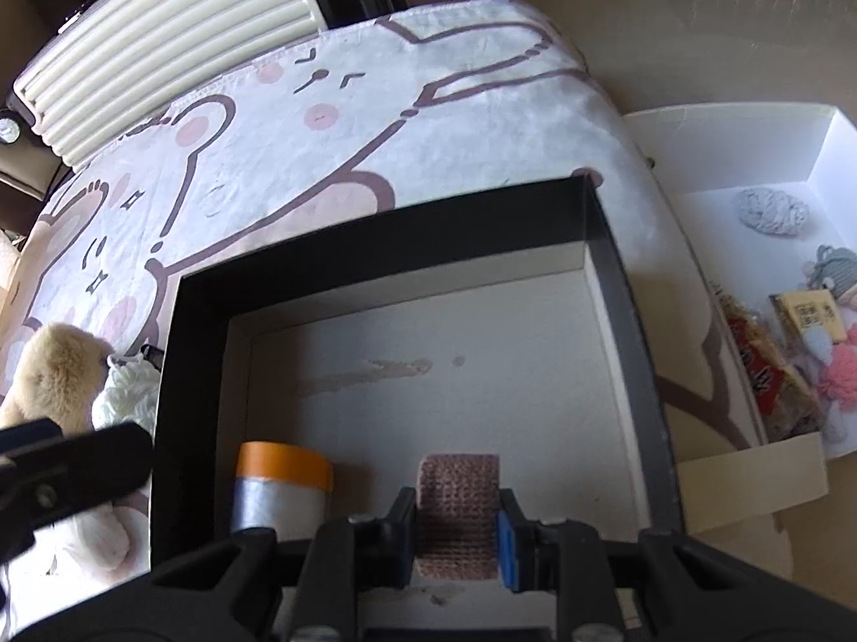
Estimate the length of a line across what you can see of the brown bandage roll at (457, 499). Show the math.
True size ≈ 3.5 cm
Edges: (456, 578), (458, 454)
Size in pixels = √((458 − 456)² + (578 − 454)²) = 124 px
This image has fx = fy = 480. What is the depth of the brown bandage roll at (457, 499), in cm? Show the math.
Distance = focal length × true size / size in pixels = 480 × 3.5 / 124 = 13.5 cm
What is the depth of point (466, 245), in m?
0.217
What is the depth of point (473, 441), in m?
0.219
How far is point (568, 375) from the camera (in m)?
0.221
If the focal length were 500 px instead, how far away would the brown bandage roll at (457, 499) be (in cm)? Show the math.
Distance = focal length × true size / size in pixels = 500 × 3.5 / 124 = 14.1 cm
